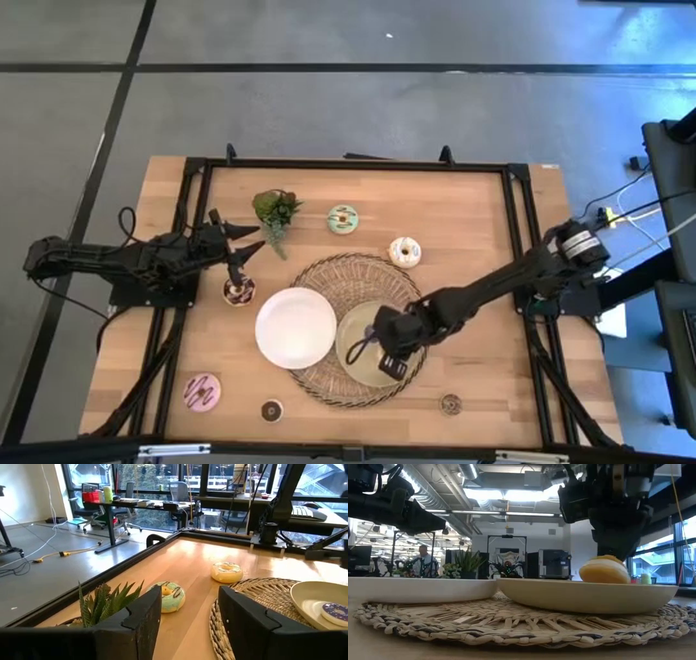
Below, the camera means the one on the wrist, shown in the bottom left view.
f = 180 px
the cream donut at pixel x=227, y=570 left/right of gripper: right
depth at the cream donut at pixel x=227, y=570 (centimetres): 44.2
